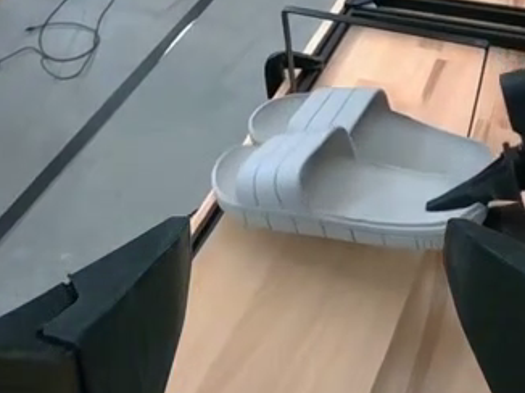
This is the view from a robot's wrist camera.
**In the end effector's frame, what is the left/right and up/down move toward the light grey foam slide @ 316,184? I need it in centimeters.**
2.8 right, then 13.1 down

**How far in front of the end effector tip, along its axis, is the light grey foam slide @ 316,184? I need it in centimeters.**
32.3

